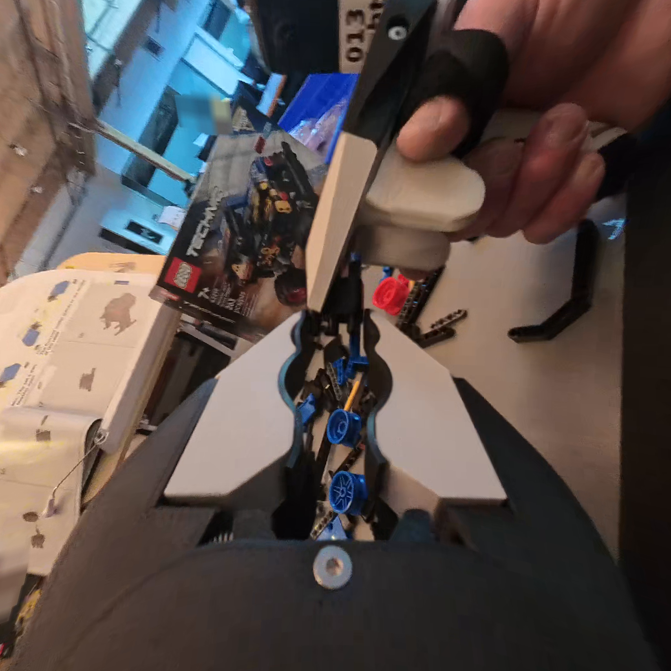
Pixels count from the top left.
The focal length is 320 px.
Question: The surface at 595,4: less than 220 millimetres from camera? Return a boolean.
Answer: true

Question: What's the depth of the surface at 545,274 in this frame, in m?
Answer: 0.202 metres

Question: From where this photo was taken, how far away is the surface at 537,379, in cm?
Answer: 18.1 centimetres

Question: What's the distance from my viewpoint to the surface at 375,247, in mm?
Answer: 162 millimetres

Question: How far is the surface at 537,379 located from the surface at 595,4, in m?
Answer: 0.160 metres

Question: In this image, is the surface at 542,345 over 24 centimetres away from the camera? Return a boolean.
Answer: false

